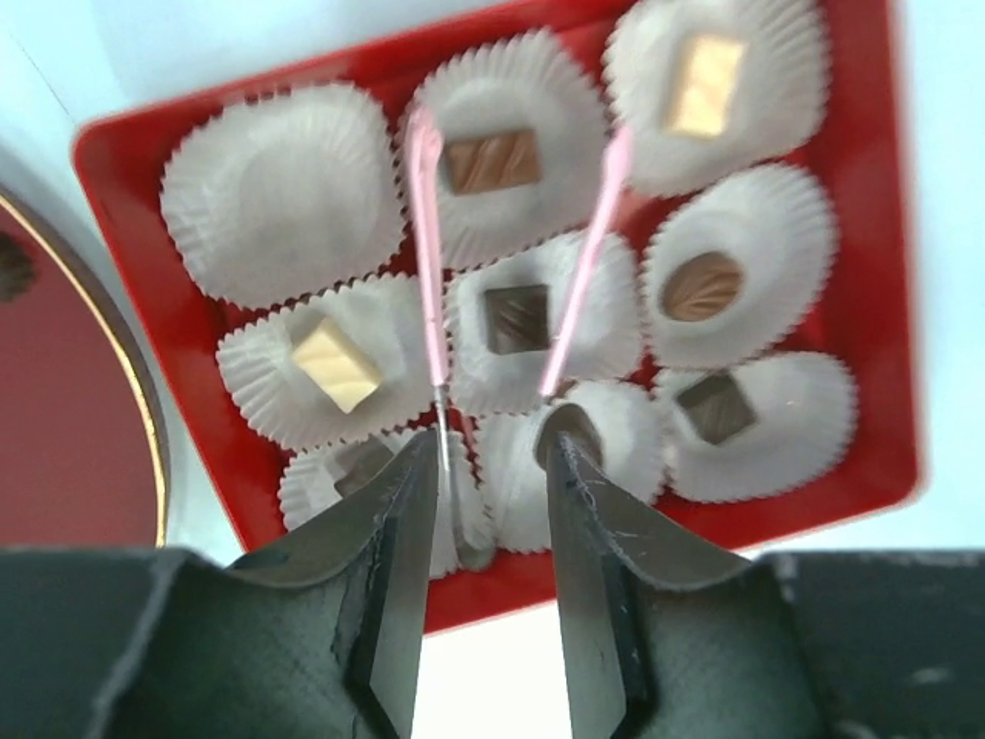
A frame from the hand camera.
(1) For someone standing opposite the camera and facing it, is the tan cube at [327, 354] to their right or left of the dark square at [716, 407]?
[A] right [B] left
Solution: A
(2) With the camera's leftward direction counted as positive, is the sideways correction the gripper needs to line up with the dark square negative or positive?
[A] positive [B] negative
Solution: B
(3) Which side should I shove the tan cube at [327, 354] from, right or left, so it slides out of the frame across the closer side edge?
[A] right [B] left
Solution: A
